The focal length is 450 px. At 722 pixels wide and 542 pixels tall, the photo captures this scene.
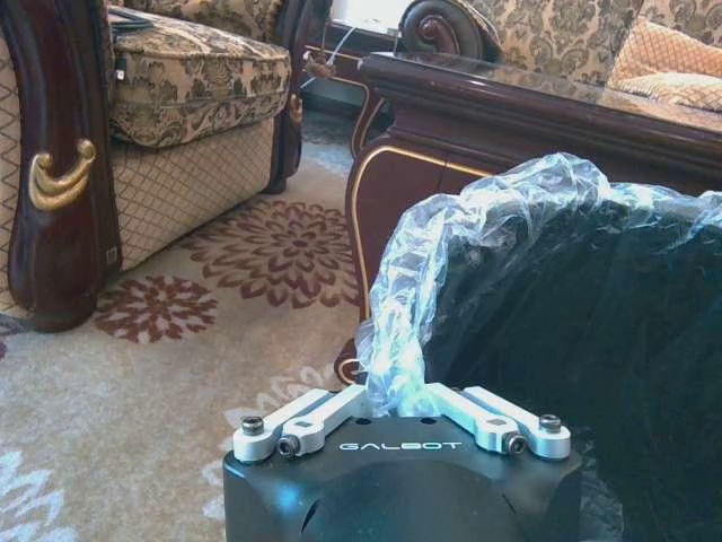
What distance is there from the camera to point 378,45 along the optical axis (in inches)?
67.76

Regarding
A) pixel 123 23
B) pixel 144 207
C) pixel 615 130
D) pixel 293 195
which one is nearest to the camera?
pixel 615 130

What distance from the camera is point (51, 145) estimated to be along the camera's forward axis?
0.609 meters

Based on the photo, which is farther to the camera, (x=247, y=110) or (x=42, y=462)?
(x=247, y=110)

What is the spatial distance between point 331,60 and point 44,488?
1.665m

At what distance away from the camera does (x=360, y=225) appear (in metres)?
0.639

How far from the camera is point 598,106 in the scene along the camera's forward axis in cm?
46.6

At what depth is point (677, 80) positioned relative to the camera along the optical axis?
60.04 inches

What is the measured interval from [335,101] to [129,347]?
2.220 meters

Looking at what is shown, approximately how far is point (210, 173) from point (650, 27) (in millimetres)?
1935

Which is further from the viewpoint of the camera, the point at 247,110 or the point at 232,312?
the point at 247,110

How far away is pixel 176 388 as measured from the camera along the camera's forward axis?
0.691 m

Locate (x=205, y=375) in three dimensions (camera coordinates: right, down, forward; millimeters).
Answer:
(-257, 162, 728)

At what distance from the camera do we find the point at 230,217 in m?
1.241

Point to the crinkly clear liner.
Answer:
(449,237)

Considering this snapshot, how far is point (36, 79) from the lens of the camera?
0.570m

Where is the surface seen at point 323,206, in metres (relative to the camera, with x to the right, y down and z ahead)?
(-0.127, -0.228, 1.439)

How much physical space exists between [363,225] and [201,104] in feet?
1.398

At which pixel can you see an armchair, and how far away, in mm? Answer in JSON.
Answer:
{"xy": [193, 92], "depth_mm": 782}
